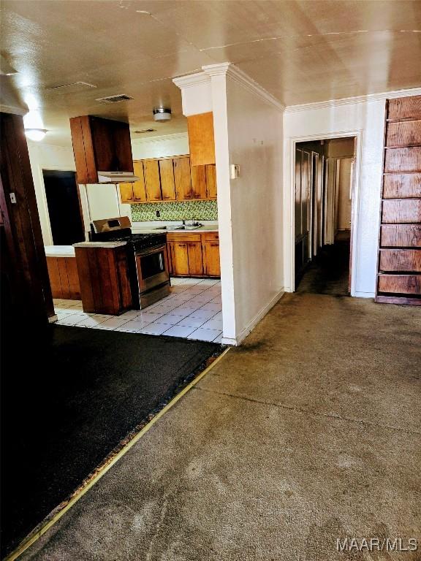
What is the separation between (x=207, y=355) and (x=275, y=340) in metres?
0.74

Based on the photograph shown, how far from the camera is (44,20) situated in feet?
6.79

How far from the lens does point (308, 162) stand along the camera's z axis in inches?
252

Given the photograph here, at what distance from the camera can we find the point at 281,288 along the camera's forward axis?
5.16m

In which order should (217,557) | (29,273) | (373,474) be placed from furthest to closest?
(29,273) → (373,474) → (217,557)

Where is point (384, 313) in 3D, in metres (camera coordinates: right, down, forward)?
(2.04, 0.38, 4.32)

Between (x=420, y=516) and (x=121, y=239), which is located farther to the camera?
(x=121, y=239)

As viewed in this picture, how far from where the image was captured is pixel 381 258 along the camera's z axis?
15.2 ft

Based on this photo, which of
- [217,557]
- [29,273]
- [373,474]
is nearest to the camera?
[217,557]

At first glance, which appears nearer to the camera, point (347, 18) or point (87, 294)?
point (347, 18)

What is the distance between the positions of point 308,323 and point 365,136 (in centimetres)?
245

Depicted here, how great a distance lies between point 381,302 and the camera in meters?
4.67

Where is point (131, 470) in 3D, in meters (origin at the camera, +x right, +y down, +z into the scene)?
(-0.45, 1.07, 2.08)

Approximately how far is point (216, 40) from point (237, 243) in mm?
1627

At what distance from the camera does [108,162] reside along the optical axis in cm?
479

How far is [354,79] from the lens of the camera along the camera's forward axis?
361cm

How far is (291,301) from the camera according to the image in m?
4.90

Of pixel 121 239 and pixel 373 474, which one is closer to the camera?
pixel 373 474

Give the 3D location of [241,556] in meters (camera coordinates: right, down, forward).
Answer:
(0.13, 1.17, 1.55)

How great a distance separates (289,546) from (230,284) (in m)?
2.16

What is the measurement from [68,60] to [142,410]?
2.61m

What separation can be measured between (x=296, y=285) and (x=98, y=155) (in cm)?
331

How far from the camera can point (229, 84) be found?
3111mm
